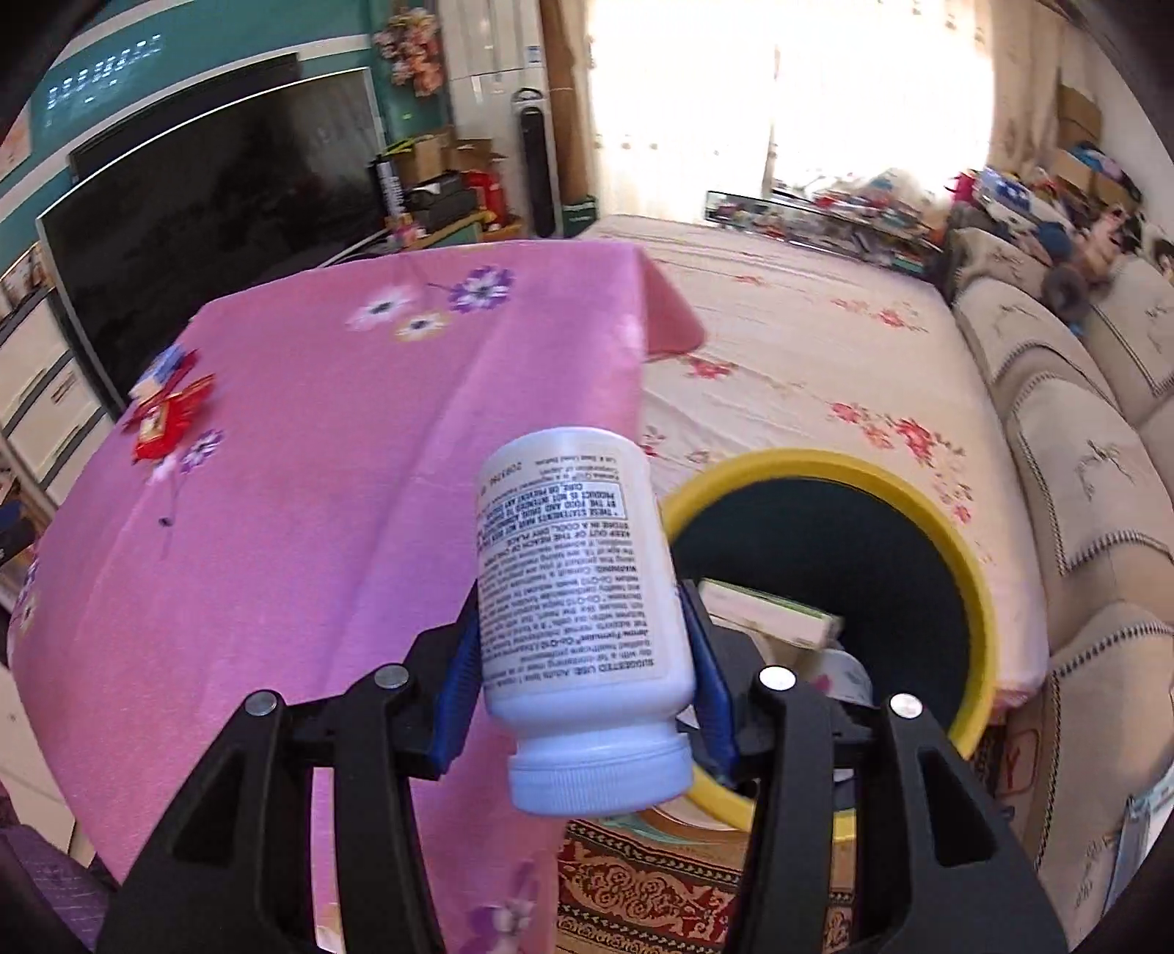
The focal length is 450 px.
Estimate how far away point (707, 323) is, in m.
1.27
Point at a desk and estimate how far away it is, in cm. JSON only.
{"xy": [309, 514], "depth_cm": 21.0}
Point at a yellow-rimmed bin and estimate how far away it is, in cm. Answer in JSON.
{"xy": [947, 529], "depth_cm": 21.6}
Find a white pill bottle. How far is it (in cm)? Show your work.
Pixel: (580, 580)
Edge pixels: (480, 642), (680, 602)
Span in pixels = √((680 − 480)² + (642 − 602)²) = 204 px
Physical span ≈ 4.5 cm
Distance = focal length × physical span / span in pixels = 450 × 4.5 / 204 = 9.9 cm
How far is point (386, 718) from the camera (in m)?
0.07
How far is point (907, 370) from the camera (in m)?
1.10
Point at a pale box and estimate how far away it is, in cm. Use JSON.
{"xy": [771, 613], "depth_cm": 21.6}
